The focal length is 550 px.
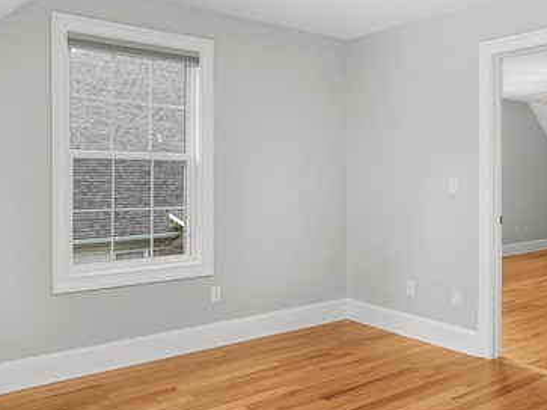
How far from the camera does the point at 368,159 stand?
479 cm

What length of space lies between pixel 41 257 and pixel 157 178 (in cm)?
93

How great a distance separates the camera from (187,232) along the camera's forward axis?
429 cm

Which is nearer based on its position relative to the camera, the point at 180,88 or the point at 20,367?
the point at 20,367

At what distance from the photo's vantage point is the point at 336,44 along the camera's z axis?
16.1 ft

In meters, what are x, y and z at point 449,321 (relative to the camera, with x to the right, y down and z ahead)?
(1.35, 0.89, 4.09)

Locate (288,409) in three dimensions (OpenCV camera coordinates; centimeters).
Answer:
(9, 113, 311)

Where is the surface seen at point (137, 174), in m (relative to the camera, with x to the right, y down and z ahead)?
(-0.95, -0.22, 4.07)

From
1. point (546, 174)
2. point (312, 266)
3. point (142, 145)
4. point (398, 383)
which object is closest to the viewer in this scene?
point (398, 383)

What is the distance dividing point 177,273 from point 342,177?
5.76 ft

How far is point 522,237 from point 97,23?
7.56 metres

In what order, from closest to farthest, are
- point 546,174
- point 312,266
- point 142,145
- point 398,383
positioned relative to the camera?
point 398,383 → point 142,145 → point 312,266 → point 546,174

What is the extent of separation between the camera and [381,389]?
333 cm

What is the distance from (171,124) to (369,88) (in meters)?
1.73

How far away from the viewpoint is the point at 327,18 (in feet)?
14.1

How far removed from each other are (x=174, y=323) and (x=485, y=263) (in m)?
2.30

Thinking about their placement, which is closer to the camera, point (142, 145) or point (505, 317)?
point (142, 145)

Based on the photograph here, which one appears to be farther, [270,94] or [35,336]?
[270,94]

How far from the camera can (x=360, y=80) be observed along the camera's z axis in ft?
15.8

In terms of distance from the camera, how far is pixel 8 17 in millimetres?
3491

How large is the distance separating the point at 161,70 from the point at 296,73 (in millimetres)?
1133

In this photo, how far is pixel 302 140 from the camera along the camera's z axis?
4.73 meters

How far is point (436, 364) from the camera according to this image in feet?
12.3
